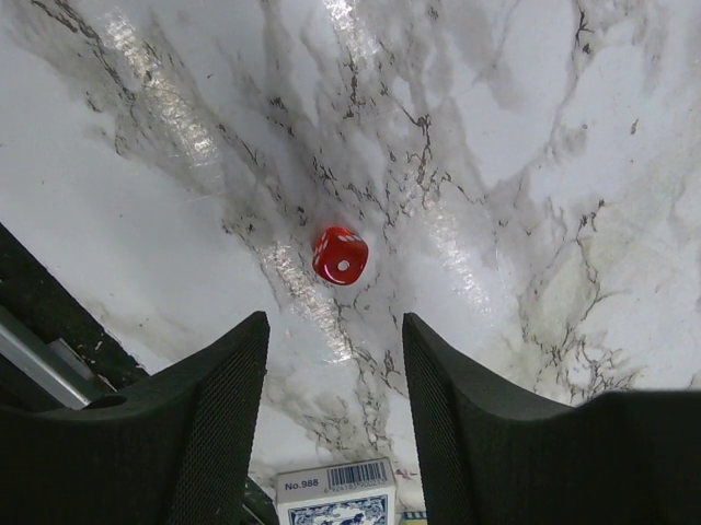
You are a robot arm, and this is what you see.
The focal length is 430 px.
**How far apart are point x=174, y=468 and point x=21, y=83 in real space, point to point, in centimetres? Return JSON.**
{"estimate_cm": 14.1}

**Depth to point x=138, y=127, please. I need it in centimetres. Return JSON.**
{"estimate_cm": 15.0}

**how far point x=379, y=81 from point x=370, y=245
I need it in centimetres. Return JSON.**
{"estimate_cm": 6.5}

**Estimate how far point x=280, y=317 lies from point x=379, y=327 in the physical scene. I need it in centimetres. Return JSON.**
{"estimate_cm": 4.7}

**please estimate depth for point x=379, y=327
I need it in centimetres. Return JSON.**
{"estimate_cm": 20.5}

